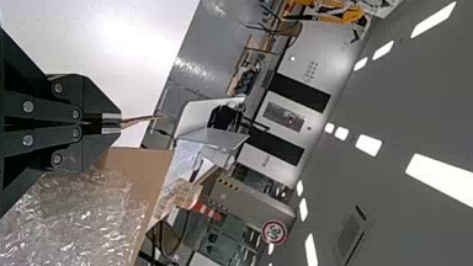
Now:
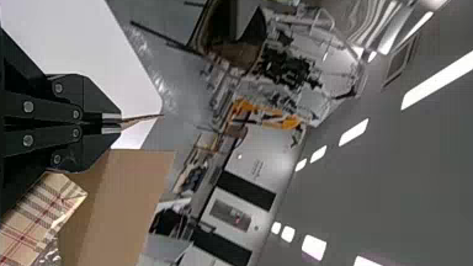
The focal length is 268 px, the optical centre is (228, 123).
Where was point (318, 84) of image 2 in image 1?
out of view
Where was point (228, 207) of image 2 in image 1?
[281, 109]
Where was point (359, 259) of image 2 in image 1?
[416, 156]
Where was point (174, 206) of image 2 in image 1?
[229, 103]
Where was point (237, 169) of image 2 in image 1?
[290, 71]
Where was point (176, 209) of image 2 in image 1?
[231, 106]
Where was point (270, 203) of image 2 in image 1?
[324, 105]
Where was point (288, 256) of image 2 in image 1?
[342, 152]
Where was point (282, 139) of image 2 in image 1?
[341, 36]
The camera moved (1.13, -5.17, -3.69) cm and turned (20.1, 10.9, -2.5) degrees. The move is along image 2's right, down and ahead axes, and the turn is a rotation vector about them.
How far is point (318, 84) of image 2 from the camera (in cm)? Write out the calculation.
Same point in image 1: out of view, so can't triangulate
Estimated depth ≈ 290.6 cm
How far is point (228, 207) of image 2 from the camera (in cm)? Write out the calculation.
Same point in image 1: (281, 109)
Lens distortion: small
Without the rotation = (281, 109) rotated by (-20.1, -10.9, 2.5) degrees = (229, 206)
Parallax in x = 229 − 228 = 1 px, too small to triangulate
Estimated depth ≈ 908.1 cm
